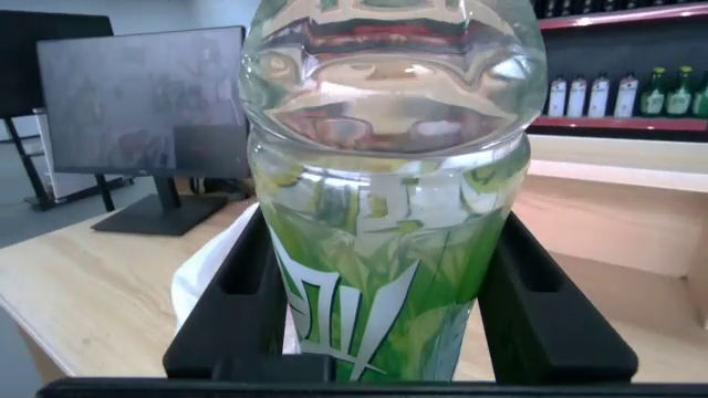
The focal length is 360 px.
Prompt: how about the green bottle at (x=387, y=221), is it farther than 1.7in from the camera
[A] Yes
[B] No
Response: A

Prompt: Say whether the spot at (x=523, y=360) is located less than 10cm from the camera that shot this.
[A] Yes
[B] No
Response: A

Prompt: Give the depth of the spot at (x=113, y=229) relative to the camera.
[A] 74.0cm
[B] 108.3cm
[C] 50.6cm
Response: A

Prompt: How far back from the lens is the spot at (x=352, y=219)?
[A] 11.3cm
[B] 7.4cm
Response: B

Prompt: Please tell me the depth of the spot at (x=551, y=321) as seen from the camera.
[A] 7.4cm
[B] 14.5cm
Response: A

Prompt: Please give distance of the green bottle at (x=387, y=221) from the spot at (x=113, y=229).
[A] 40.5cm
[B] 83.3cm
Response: B

